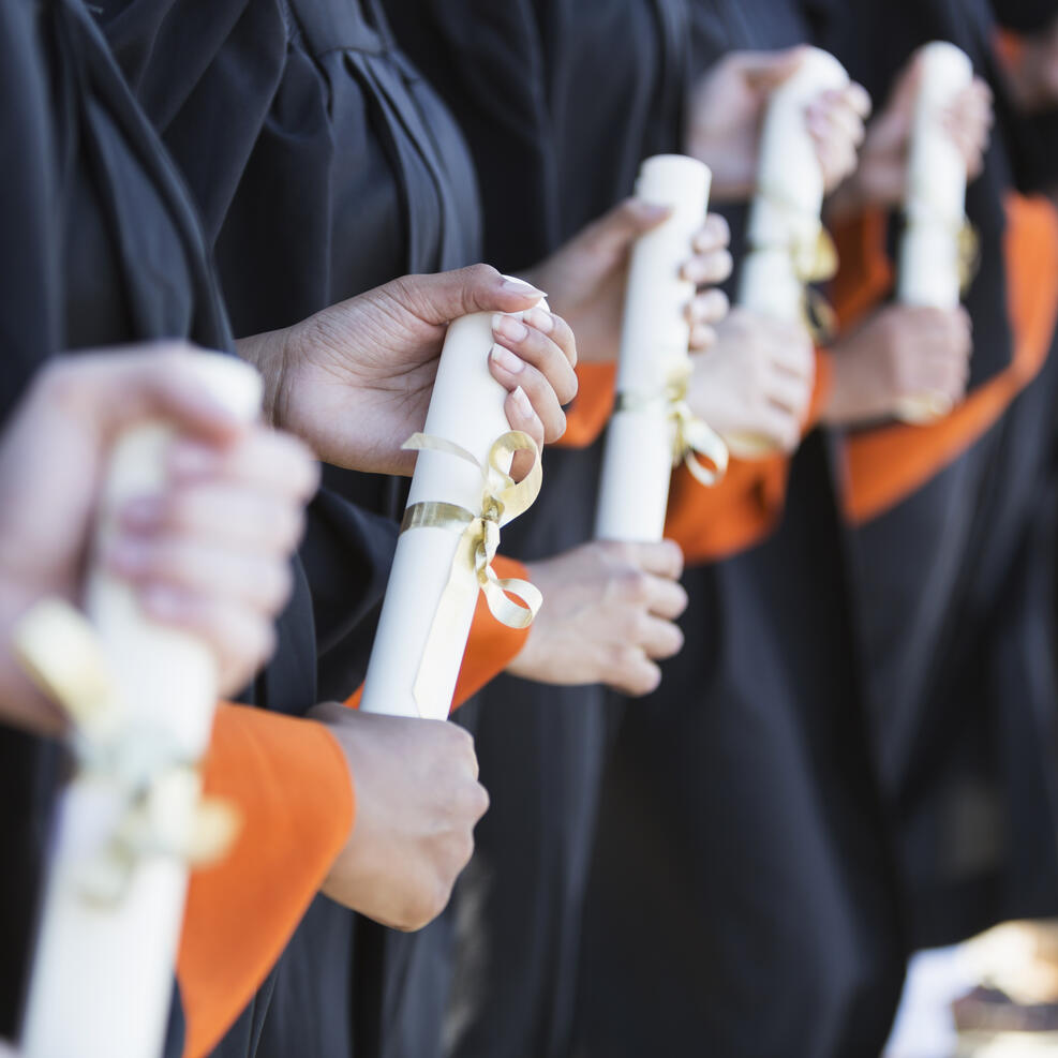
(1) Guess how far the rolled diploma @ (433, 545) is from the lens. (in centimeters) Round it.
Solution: 102
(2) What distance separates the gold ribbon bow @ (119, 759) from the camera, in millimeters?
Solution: 727
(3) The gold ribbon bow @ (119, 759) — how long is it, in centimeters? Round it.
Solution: 10
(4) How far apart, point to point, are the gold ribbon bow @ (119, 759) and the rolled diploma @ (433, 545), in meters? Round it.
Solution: 0.32
